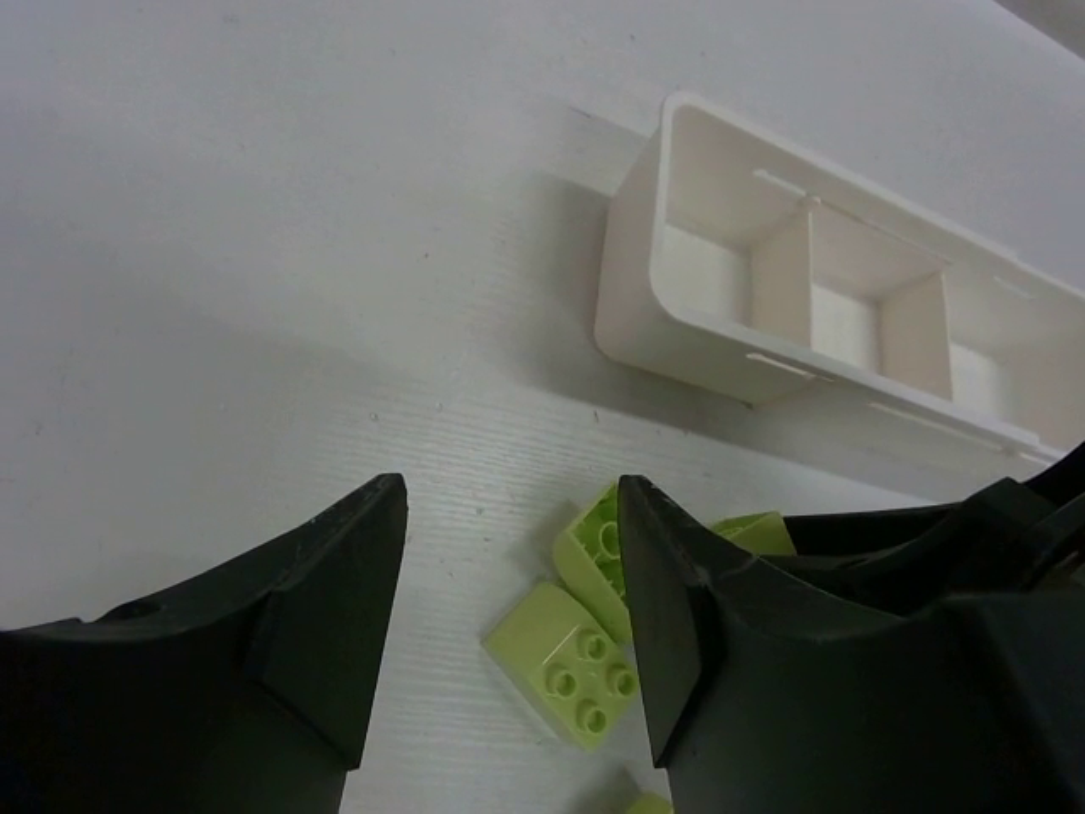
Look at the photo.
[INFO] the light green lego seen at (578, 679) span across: 3.3 cm
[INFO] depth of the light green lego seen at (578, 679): 21.9 cm
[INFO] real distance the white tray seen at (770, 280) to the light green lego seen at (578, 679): 19.7 cm
